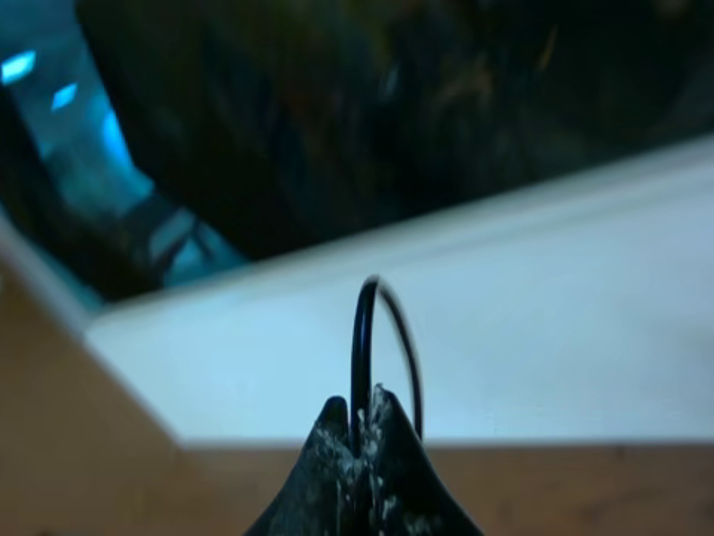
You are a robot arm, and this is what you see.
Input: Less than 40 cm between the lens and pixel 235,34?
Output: no
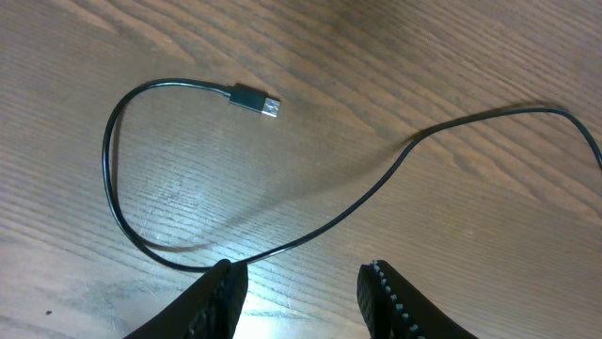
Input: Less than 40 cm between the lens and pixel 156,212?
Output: yes
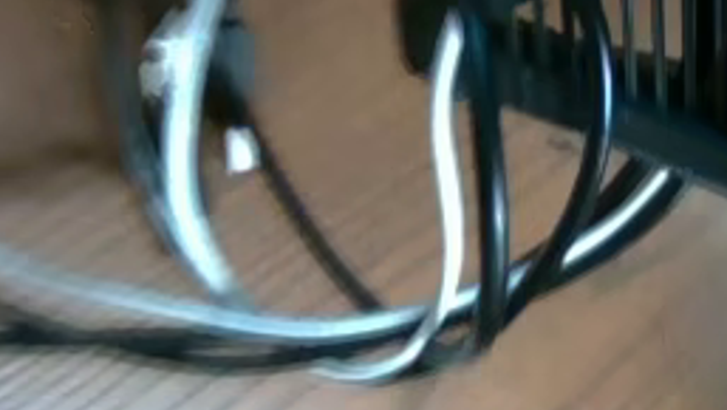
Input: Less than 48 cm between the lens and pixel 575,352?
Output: yes
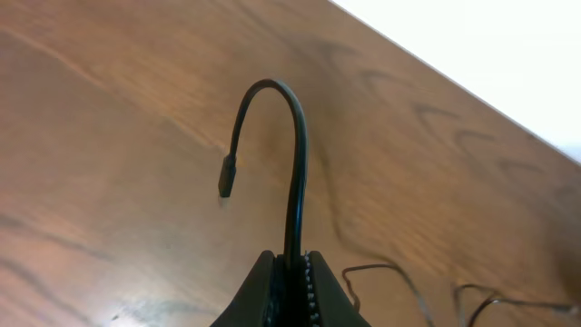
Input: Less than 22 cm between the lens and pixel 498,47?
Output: no
